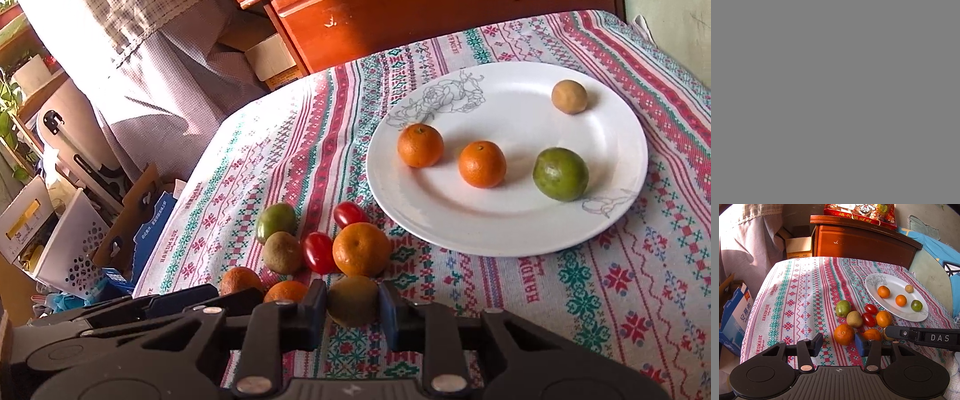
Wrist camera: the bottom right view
(1) Say how far the brownish-green fruit near (854, 319) is from the red gift pack near (860, 214). Use centimetres. Just the number.
Solution: 55.5
(2) Tell me the distance from the viewpoint to the white plate near (871, 278). Use centimetres. Just the number.
Solution: 30.8
(3) What depth does the camera see the green fruit near (843, 308) at (centimetres)? Just the number.
Solution: 19.5
(4) What is the depth value of the surface at (903, 279) (centimetres)? Just the number.
Solution: 38.3
(5) which one closer to camera, the wooden cabinet near (862, 241) or the brownish-green fruit near (854, 319)?
Solution: brownish-green fruit
(6) Need the closer of the surface at (894, 310) and the red gift pack near (860, 214) to the camera.
Solution: surface at (894, 310)
(7) I want to know how far the surface at (896, 232) is from the camera. Use centimetres. Just the number.
Solution: 31.7
